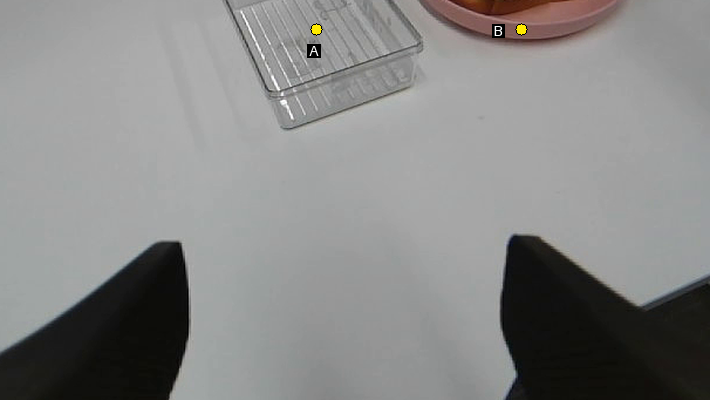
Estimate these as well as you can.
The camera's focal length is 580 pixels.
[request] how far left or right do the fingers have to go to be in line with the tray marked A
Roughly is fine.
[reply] 18 mm left
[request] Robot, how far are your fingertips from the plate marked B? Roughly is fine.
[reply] 430 mm
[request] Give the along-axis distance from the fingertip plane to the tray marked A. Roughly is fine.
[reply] 448 mm
